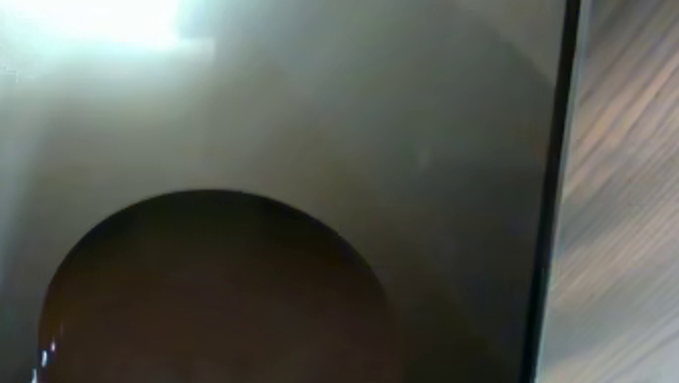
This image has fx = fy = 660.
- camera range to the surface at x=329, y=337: 84 mm
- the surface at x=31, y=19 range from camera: 70 mm
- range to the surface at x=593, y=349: 404 mm
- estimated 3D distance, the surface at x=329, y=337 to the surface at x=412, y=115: 30 mm
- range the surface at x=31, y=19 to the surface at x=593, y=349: 397 mm
